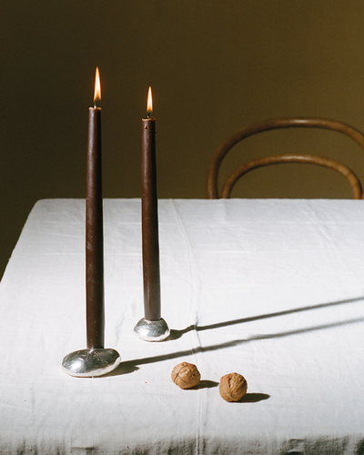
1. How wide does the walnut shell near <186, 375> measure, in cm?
~3.4 cm
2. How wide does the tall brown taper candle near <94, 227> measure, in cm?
~2.0 cm
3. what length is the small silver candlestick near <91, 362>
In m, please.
~0.071 m
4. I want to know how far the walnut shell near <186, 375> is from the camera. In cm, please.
~93.6 cm
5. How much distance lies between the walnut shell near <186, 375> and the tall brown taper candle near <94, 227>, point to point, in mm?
~209 mm
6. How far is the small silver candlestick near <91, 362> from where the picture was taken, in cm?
~96.6 cm
